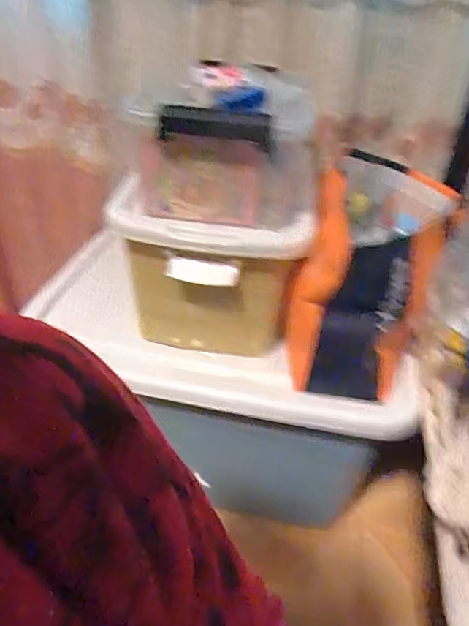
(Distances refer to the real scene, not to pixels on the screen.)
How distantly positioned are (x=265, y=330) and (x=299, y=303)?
85mm

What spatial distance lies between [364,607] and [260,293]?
62.8 cm

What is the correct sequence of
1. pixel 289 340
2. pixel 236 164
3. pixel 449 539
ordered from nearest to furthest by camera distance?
pixel 449 539, pixel 236 164, pixel 289 340

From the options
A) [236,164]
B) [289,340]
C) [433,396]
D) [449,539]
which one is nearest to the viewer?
[449,539]

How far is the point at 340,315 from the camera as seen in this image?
618 millimetres

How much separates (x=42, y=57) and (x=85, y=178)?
228mm

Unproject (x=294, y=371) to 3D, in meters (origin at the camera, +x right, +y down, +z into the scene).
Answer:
(0.094, 0.091, 0.722)

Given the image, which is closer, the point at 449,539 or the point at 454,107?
the point at 449,539

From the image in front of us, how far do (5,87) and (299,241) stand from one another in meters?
0.71

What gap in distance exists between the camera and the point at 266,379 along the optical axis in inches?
27.29

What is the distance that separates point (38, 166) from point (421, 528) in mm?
1063

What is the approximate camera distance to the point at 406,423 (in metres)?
0.61

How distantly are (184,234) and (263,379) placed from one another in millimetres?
253

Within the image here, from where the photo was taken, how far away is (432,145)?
0.89m

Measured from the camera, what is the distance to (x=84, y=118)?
88.8 centimetres

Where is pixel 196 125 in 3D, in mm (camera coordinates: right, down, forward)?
(-43, -209, 514)

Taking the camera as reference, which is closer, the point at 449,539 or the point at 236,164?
the point at 449,539

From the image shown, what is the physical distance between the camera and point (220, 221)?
60.0cm

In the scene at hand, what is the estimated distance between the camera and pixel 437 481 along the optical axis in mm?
431

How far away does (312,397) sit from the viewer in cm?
65.0

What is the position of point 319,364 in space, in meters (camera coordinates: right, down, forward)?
(0.129, 0.078, 0.699)

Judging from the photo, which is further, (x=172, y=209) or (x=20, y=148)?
(x=20, y=148)

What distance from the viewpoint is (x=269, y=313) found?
2.175 ft
